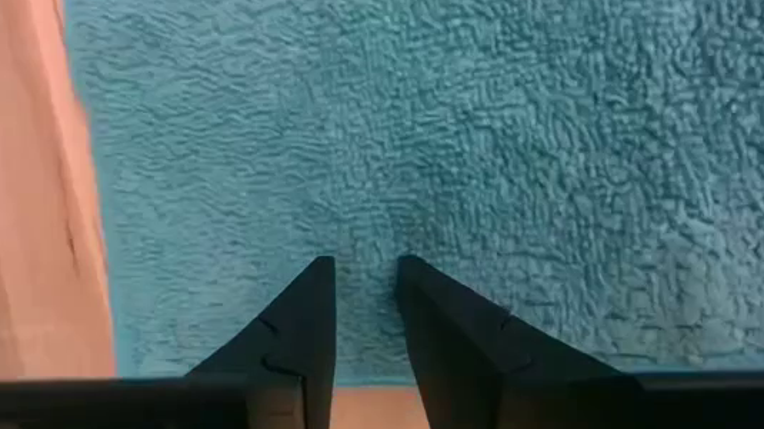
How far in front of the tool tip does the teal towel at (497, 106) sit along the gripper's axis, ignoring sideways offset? That'd be 0.006 m.
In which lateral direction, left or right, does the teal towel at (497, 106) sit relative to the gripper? Easy: right.
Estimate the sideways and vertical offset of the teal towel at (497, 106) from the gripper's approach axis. The gripper should go 0.025 m right and 0.039 m up.
